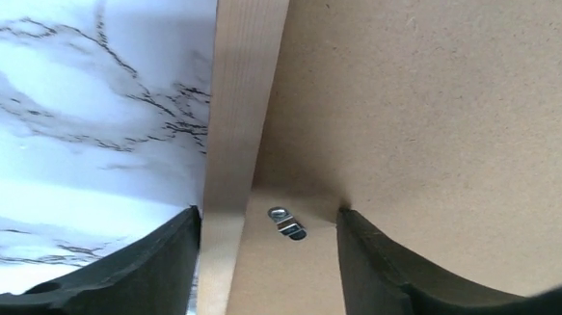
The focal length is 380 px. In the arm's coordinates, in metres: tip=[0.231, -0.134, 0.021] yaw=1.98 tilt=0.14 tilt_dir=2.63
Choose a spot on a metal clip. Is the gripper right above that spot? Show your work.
Metal clip: at (287, 223)
Spot straight below the gripper: (270, 210)
Offset right in the image: about 0.006 m
Offset up in the image: about -0.009 m
Image right, in the arm's axes = (cos(yaw), sin(yaw)) = (cos(1.98), sin(1.98)) = (-0.398, 0.917)
Image up, in the arm's axes = (-sin(yaw), cos(yaw)) = (-0.917, -0.398)
Move = offset right * image right + offset up * image up = 0.006 * (-0.398, 0.917) + (-0.009) * (-0.917, -0.398) = (0.006, 0.009) m
Target = tip + move = (0.231, -0.134) + (0.006, 0.009) = (0.237, -0.125) m
Length of the move = sqrt(0.006^2 + 0.009^2) = 0.011 m
Lined up (within 0.02 m)? 0.011 < 0.02, so yes
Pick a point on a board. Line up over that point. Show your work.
Board: at (440, 80)
Spot straight below the gripper: (270, 210)
Offset right in the image: about 0.052 m
Offset up in the image: about 0.058 m
Image right, in the arm's axes = (cos(yaw), sin(yaw)) = (cos(1.98), sin(1.98)) = (-0.398, 0.917)
Image up, in the arm's axes = (-sin(yaw), cos(yaw)) = (-0.917, -0.398)
Move = offset right * image right + offset up * image up = 0.052 * (-0.398, 0.917) + 0.058 * (-0.917, -0.398) = (-0.074, 0.025) m
Target = tip + move = (0.231, -0.134) + (-0.074, 0.025) = (0.157, -0.109) m
Length of the move = sqrt((-0.074)^2 + 0.025^2) = 0.078 m
Lined up before the move (within 0.02 m)? 0.078 >= 0.02, so no
